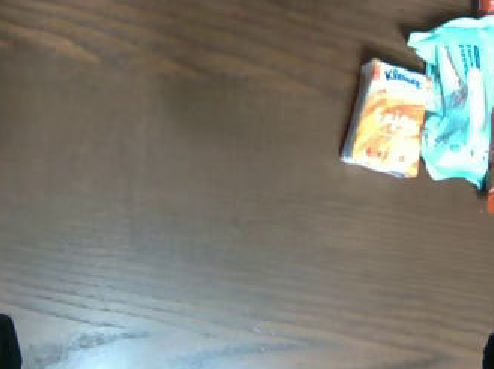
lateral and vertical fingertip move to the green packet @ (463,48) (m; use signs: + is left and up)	[-0.146, 0.001]
